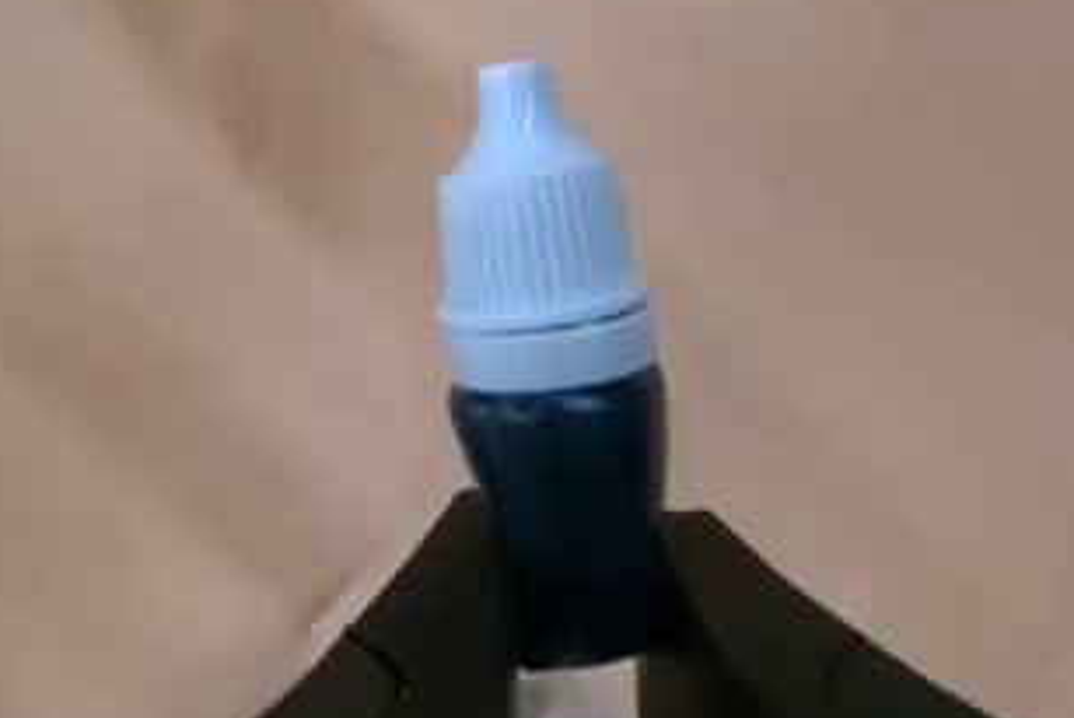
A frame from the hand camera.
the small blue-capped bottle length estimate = 0.05 m
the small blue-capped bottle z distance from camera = 0.09 m
